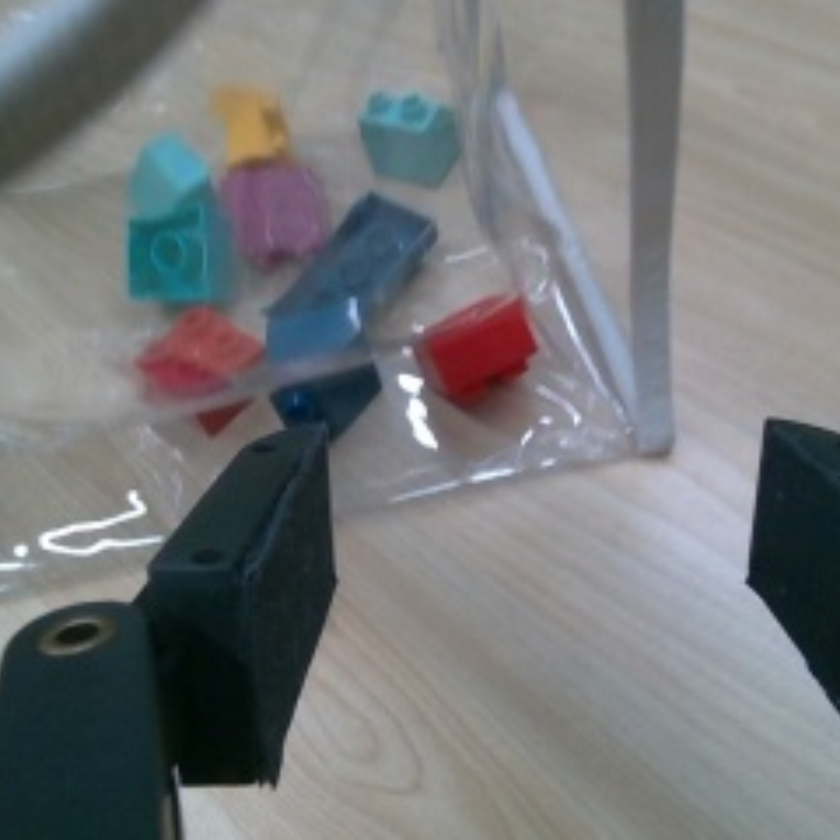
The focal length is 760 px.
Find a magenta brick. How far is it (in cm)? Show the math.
Pixel: (271, 194)
Edge pixels: (262, 167), (292, 256)
Size in the image = √((292 − 262)² + (256 − 167)²) = 94 px
Real size ≈ 3.4 cm
Distance = focal length × real size / size in the image = 760 × 3.4 / 94 = 27.5 cm
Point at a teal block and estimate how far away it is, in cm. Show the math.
Pixel: (411, 131)
Edge pixels: (363, 135), (457, 144)
Size in the image = √((457 − 363)² + (144 − 135)²) = 94 px
Real size ≈ 3.8 cm
Distance = focal length × real size / size in the image = 760 × 3.8 / 94 = 30.7 cm
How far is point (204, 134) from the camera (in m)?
0.347
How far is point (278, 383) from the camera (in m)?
0.226
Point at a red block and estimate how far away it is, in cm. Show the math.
Pixel: (477, 348)
Edge pixels: (427, 376), (527, 326)
Size in the image = √((527 − 427)² + (376 − 326)²) = 112 px
Real size ≈ 3.3 cm
Distance = focal length × real size / size in the image = 760 × 3.3 / 112 = 22.4 cm
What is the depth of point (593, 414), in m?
0.245
